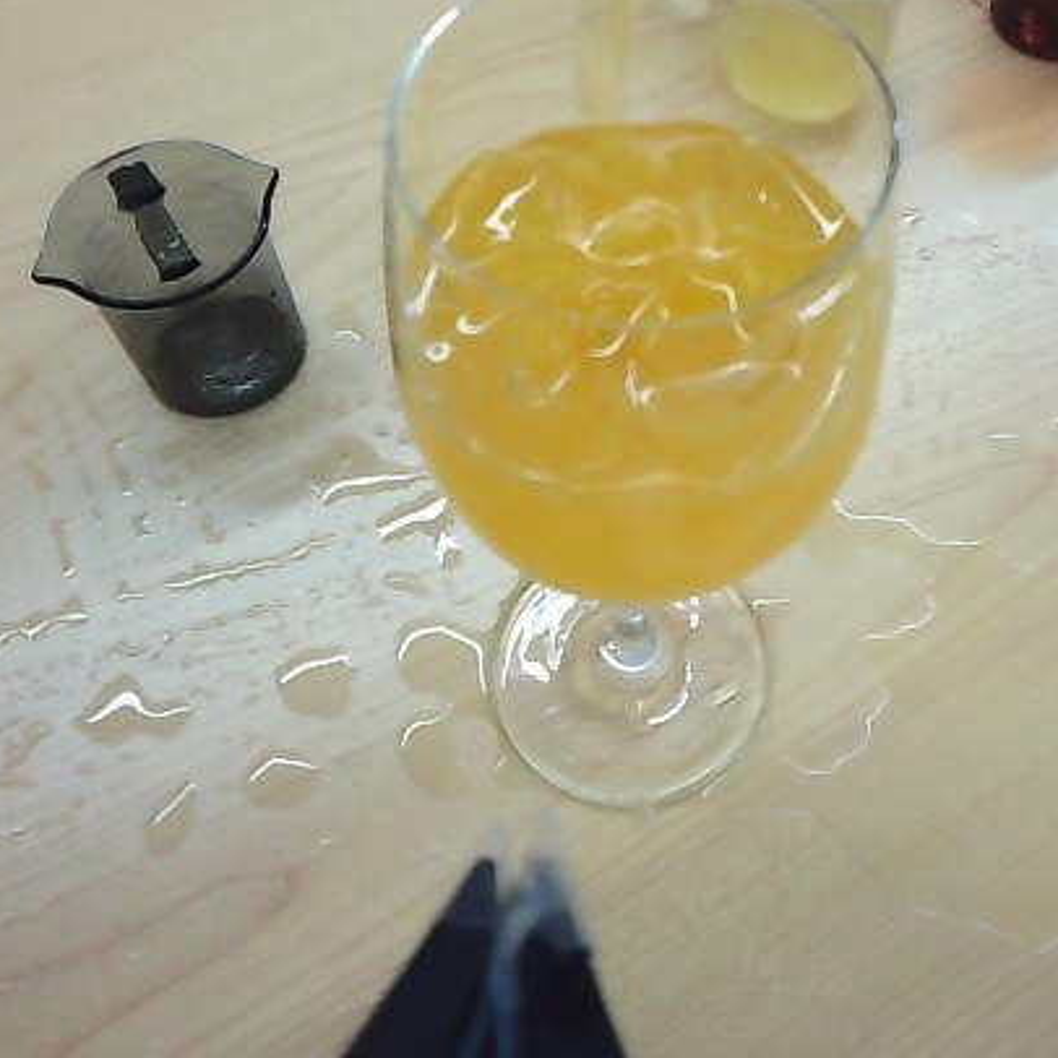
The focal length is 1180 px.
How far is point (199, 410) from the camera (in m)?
0.356
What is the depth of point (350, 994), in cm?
27.9
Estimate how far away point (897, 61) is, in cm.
44.1
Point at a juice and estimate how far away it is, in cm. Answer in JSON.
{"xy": [639, 368], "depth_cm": 16.0}
